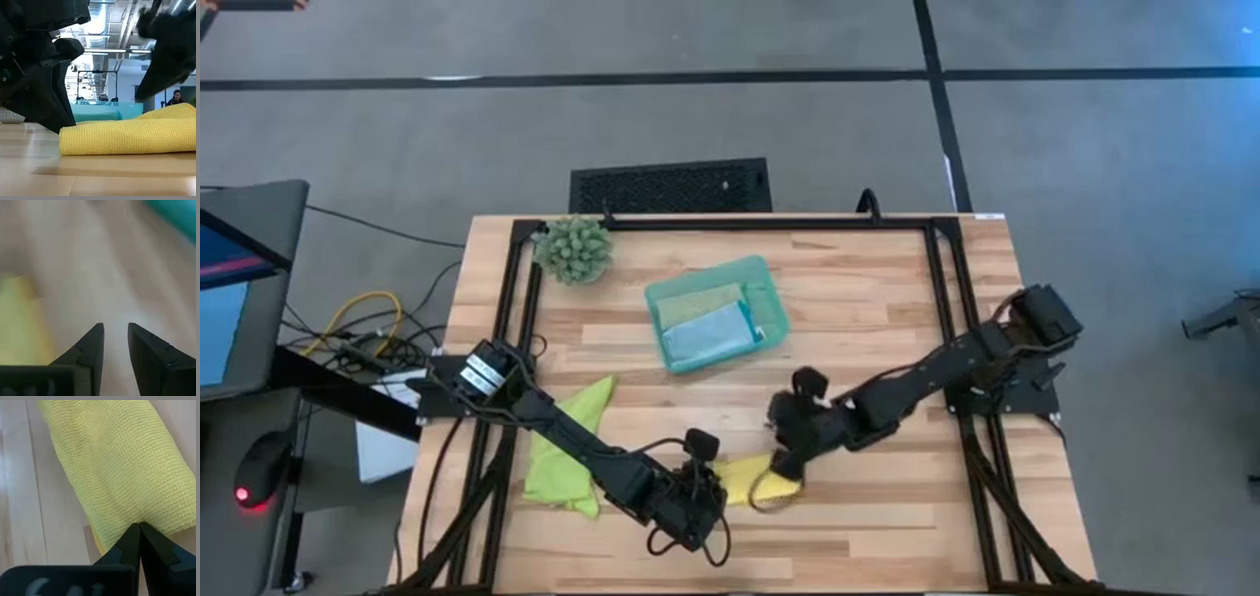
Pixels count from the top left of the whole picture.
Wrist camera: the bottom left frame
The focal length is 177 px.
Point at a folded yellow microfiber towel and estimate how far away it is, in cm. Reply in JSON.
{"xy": [126, 471], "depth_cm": 11.2}
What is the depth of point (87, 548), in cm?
13.6
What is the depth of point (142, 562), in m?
0.09
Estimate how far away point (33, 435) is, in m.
0.18
